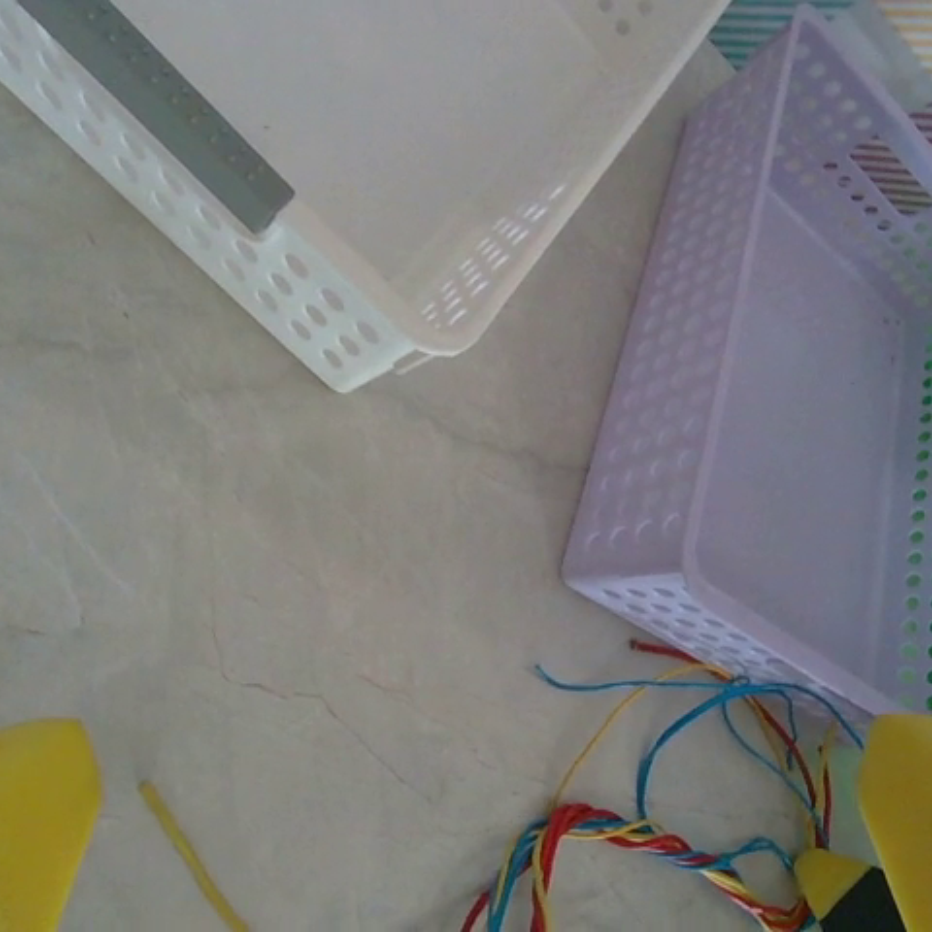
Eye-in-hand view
Should the robot move its gripper left or right to get away from the white basket at (439, 134)?
Right.
Is the gripper horizontally offset to the right of the lilac basket at (806, 513)?
No.
To bring the lilac basket at (806, 513) over to the white basket at (439, 134), does the robot need to move it down or up in the image?
Up.
Moving 10 centimetres along the pointing direction, do the gripper's fingertips overshoot the white basket at (439, 134)?
No.
